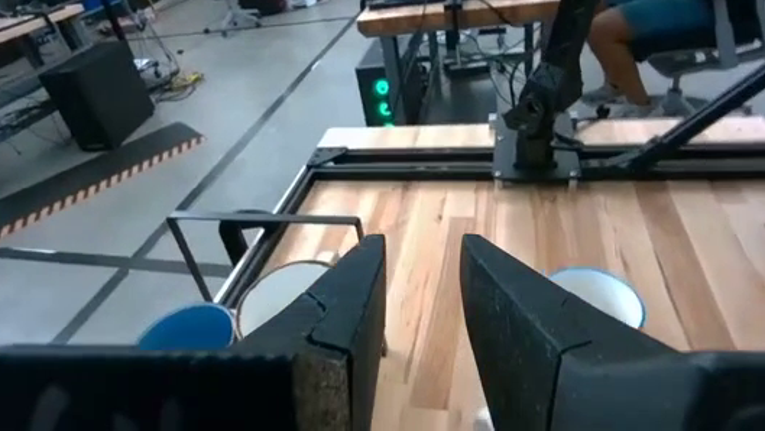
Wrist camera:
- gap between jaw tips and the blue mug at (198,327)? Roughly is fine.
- around 14 inches
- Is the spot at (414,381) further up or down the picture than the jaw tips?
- down
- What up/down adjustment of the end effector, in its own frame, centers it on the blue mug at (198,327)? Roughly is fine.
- down 8 inches
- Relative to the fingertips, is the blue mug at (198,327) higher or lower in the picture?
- lower
